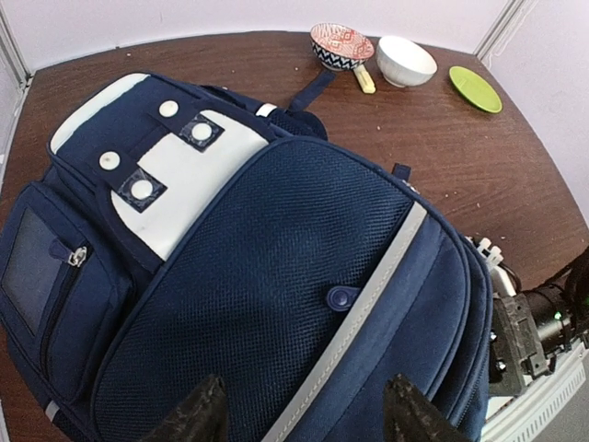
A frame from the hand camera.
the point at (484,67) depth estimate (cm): 70
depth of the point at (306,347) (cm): 15
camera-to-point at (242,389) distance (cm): 14
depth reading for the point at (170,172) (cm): 19
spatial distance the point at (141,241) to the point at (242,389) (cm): 10
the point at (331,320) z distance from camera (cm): 16
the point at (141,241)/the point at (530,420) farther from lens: point at (530,420)
